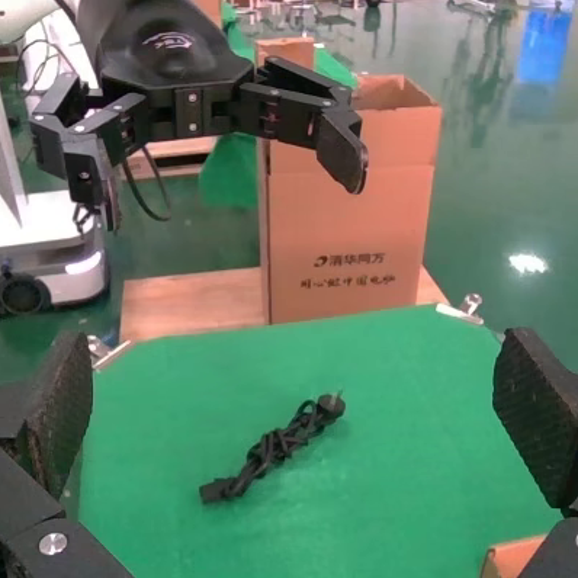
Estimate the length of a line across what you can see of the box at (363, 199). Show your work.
Actual size ≈ 39.4 cm
Endpoints: (260, 199), (429, 199)
Size in the image = 429 - 260 = 169 px
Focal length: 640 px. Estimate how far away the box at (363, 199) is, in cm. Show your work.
Distance from the camera = focal length · actual size / size in the image = 640 · 39.4 / 169 = 149.2 cm
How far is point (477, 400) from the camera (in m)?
0.813
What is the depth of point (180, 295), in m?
2.283
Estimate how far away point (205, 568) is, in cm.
62.8
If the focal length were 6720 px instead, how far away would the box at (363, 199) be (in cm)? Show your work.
Distance from the camera = focal length · actual size / size in the image = 6720 · 39.4 / 169 = 1566.7 cm
